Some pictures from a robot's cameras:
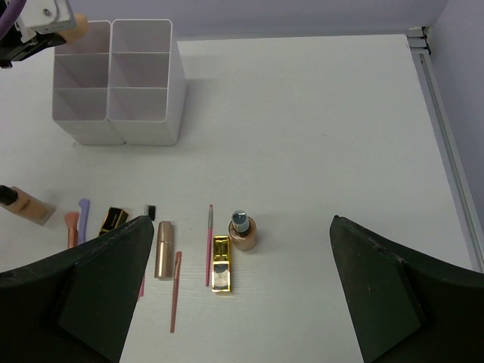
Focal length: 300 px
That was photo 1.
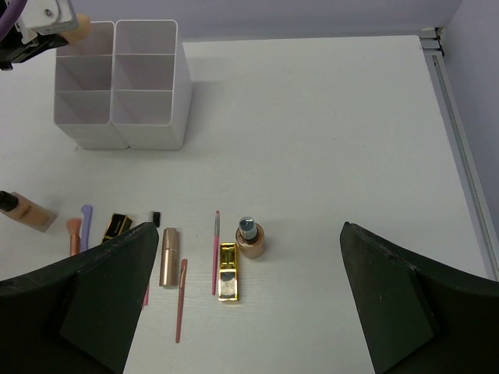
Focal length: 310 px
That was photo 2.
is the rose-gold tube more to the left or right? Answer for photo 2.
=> left
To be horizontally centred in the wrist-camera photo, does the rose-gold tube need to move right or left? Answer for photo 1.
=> right
